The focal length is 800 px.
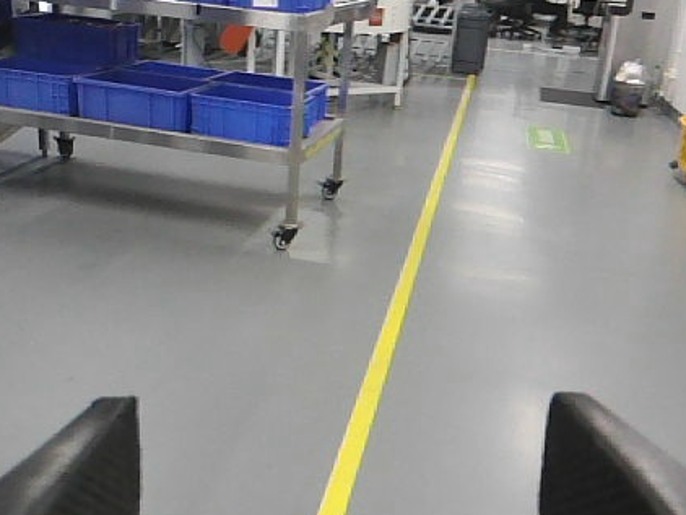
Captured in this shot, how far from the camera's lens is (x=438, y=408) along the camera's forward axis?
218.3cm

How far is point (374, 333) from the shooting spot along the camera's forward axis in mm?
2564

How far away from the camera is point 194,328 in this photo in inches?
98.00

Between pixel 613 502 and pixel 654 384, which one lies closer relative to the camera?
pixel 613 502

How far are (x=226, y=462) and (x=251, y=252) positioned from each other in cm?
134.4

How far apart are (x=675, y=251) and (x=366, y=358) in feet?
6.181

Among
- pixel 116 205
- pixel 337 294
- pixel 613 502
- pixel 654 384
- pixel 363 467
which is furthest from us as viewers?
pixel 116 205

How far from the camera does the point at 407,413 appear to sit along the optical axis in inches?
84.34

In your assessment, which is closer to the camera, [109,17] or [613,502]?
[613,502]

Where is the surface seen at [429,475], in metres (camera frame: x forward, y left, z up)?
(1.901, -0.205, -0.514)

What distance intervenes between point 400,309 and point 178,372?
84.7cm

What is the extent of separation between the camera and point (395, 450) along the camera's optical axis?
1.980 m

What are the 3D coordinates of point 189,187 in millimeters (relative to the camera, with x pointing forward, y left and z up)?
(3854, 735, 335)

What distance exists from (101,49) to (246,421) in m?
2.189

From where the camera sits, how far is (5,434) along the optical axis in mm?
1903

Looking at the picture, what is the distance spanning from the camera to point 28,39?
3.606 meters

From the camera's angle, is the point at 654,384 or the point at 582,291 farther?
the point at 582,291

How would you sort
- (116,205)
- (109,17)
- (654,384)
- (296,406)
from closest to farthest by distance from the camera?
(296,406)
(654,384)
(116,205)
(109,17)

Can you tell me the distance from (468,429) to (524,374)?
0.388 m

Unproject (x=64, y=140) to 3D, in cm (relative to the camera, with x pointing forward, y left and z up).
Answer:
(418.5, 144.3, 60.7)

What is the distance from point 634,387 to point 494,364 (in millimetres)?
409

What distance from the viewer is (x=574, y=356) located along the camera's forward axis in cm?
254.8

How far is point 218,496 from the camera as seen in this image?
1757 mm
